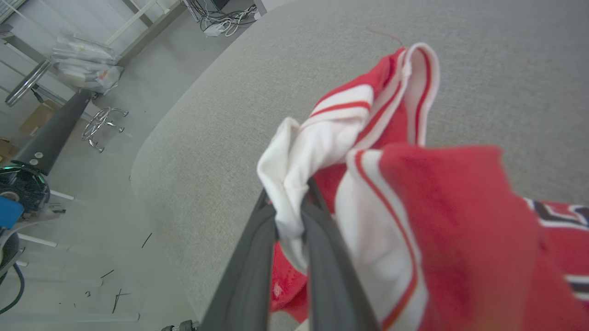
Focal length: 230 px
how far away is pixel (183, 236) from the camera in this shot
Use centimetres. 24.4 cm.
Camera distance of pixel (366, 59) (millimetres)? 252 mm.
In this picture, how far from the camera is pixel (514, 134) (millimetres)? 147 mm.
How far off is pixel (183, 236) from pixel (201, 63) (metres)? 1.737 m.
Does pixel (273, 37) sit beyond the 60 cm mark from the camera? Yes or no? No.
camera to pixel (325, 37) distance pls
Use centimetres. 31.6 cm.
